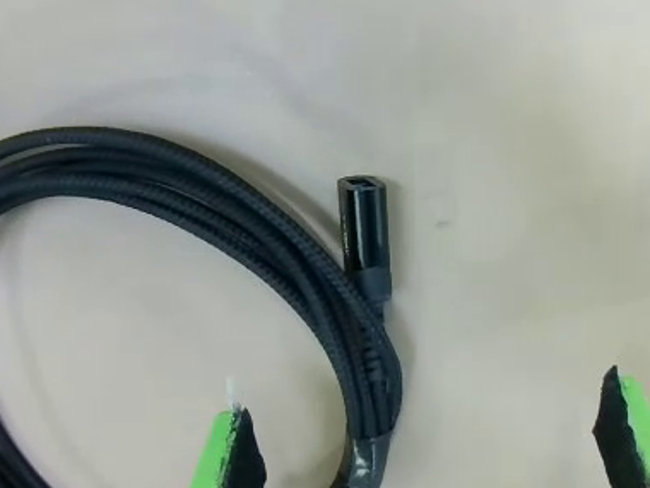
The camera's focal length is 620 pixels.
### Please verify whether the lens is less than 3 inches from point x=515, y=427.
No

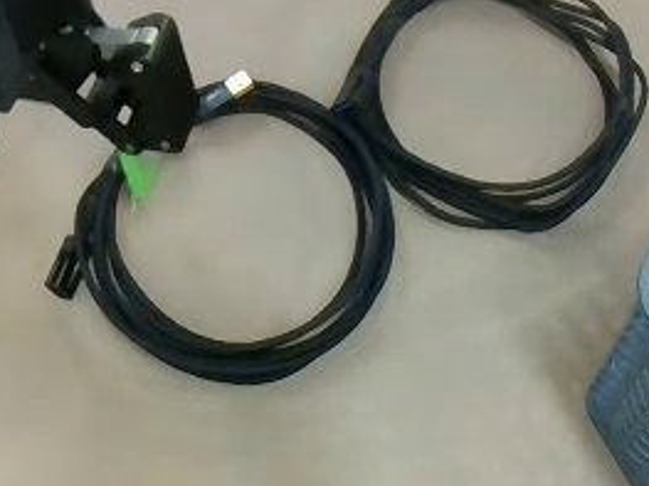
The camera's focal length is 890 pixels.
### Please verify whether the lens is less than 14 inches from point x=593, y=87.
No

